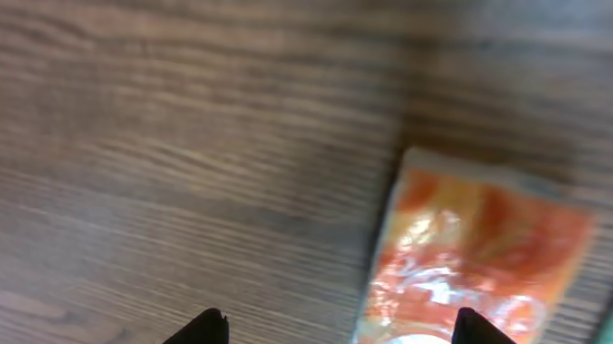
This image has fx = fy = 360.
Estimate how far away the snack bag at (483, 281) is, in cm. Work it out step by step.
Real size ≈ 6.4 cm
Opposite edges: (376, 252), (557, 302)
Apparent size = sqrt((557 - 376)^2 + (302 - 252)^2) = 188 px
Depth = focal length * real size / apparent size = 360 * 6.4 / 188 = 12.3 cm
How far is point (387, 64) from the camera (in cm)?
11.3
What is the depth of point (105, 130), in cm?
15.3
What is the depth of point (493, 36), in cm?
10.3
